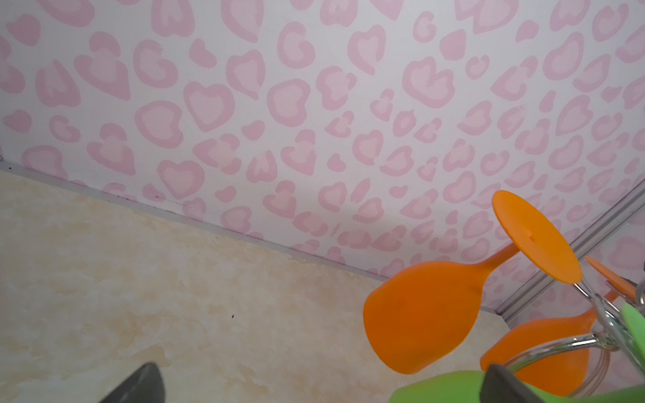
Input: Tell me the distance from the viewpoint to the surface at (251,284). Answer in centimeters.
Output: Looks like 52.2 centimeters.
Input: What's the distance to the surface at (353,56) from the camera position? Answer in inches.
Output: Roughly 19.1 inches from the viewpoint.
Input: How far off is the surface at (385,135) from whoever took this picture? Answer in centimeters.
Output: Somewhere near 56.6 centimeters.
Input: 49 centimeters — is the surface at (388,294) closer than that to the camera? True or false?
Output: true
